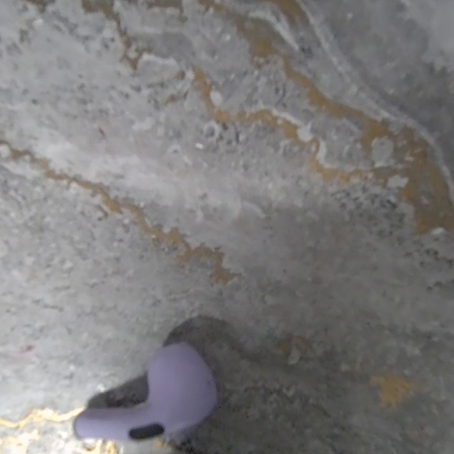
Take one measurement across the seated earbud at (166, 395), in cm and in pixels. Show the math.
Real size ≈ 2.4 cm
Edge pixels: (113, 440), (206, 364)
Size in the image = √((206 - 113)² + (440 - 364)²) = 120 px
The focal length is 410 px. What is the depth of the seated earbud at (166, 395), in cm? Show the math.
Depth = focal length · real size / size in the image = 410 · 2.4 / 120 = 8.2 cm
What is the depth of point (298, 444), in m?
0.096
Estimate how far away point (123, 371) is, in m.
0.094
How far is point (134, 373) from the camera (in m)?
0.094
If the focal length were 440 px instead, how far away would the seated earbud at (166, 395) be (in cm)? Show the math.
Depth = focal length · real size / size in the image = 440 · 2.4 / 120 = 8.8 cm
